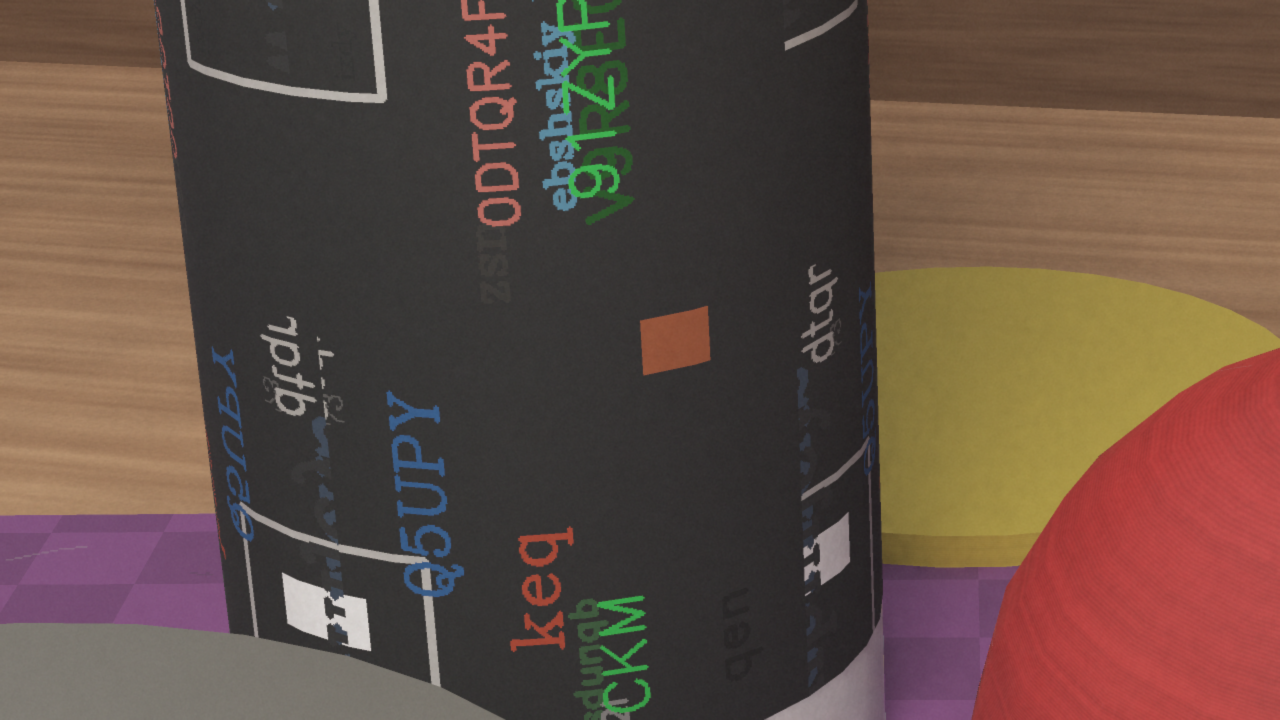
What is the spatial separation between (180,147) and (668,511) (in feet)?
0.184

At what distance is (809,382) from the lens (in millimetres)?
271

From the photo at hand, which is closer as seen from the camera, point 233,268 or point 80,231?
point 233,268

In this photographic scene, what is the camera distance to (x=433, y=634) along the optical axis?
269 millimetres

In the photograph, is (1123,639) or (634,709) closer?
(1123,639)

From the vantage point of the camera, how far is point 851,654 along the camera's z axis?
28.8cm

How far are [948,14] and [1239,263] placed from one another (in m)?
0.153

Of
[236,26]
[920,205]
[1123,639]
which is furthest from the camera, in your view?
[920,205]

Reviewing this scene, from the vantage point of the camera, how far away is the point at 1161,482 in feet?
0.683

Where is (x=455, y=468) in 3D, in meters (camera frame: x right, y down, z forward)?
(-0.016, 0.010, 0.262)

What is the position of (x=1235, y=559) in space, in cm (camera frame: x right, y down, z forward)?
(4.0, 1.3, 19.8)

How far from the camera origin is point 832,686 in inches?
11.23

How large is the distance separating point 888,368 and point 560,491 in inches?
5.09

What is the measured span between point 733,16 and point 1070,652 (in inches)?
2.82

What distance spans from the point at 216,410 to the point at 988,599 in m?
0.097

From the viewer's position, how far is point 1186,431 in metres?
0.213

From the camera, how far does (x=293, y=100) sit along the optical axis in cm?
25.3

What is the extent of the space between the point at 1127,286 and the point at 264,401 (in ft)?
0.563

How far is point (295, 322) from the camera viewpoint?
0.862 feet

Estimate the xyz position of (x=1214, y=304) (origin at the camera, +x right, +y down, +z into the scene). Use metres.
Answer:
(0.078, -0.008, 0.399)

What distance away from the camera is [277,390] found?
26.7 centimetres

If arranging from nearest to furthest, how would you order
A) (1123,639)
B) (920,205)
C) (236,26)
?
(1123,639)
(236,26)
(920,205)
